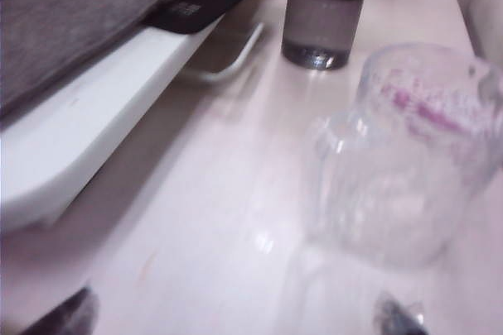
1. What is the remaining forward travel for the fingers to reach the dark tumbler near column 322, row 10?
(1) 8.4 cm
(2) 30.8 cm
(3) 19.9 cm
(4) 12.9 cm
2
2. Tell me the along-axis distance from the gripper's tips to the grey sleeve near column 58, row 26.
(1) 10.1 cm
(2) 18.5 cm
2
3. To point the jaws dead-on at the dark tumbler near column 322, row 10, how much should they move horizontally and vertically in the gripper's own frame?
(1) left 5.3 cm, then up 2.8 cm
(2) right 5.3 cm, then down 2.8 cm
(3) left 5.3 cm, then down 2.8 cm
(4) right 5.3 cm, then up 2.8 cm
4
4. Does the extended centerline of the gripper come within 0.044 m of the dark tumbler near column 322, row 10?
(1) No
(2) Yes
1
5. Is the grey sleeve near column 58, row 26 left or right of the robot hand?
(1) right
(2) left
2
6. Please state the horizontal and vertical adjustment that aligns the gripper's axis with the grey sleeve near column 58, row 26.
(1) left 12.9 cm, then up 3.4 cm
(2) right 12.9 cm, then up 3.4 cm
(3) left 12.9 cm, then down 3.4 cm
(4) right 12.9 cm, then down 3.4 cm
1
